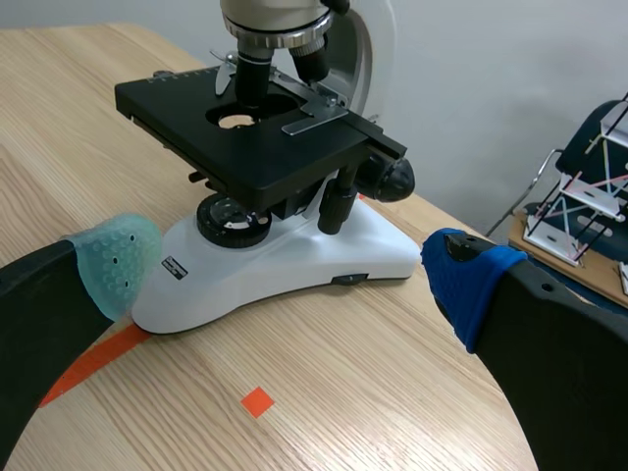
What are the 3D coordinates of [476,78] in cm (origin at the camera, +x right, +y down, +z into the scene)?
(47.8, -47.4, 116.8)

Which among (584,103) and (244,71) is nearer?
(244,71)

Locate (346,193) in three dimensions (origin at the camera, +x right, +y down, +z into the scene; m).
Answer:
(0.022, -0.033, 0.317)

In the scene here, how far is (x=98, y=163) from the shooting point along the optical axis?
47.2 centimetres

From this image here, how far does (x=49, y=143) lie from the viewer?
47.7 centimetres

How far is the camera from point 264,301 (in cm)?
38.2

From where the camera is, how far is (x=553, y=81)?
1165 mm

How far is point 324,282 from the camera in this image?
396 millimetres

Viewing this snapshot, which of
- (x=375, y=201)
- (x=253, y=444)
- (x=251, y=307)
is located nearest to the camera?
(x=253, y=444)

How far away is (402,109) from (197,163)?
1.123 meters

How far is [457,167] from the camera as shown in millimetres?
1380

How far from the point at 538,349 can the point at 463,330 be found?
0.026 m

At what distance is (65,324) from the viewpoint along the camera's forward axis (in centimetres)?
8.6

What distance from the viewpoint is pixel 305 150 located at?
24.3 centimetres

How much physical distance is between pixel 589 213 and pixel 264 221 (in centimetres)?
115.8

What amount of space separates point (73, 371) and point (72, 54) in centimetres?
60.6

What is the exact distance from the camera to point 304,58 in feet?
0.865

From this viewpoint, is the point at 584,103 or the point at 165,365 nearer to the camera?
the point at 165,365

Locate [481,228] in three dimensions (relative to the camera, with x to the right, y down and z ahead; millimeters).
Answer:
(659, -22, 1569)

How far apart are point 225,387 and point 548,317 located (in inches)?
11.31

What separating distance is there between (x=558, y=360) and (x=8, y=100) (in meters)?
0.686

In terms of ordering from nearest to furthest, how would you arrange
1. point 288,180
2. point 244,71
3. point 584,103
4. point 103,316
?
point 103,316, point 288,180, point 244,71, point 584,103

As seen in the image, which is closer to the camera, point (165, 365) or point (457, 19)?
point (165, 365)
